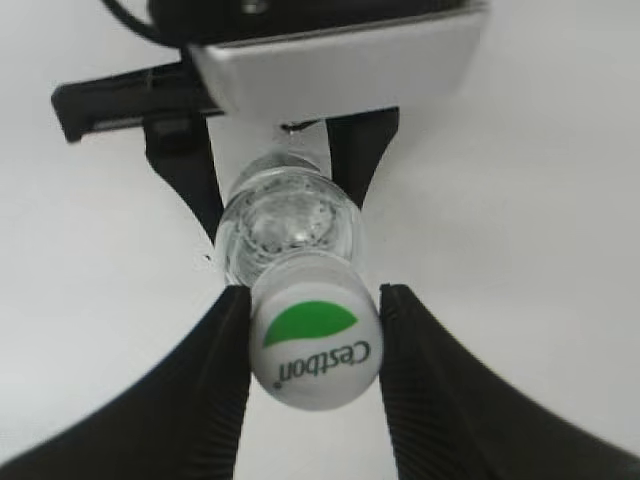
Question: What's the distance from my viewpoint to pixel column 47, row 422?
Answer: about 28.8 centimeters

Question: Farther one, pixel column 120, row 433 or pixel column 571, row 380?
Answer: pixel column 571, row 380

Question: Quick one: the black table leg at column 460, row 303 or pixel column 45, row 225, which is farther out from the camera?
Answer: not visible

Question: Where in the image do you see a white cap, and how far from the camera (in cm)?
Answer: column 312, row 347, 10.6 centimeters

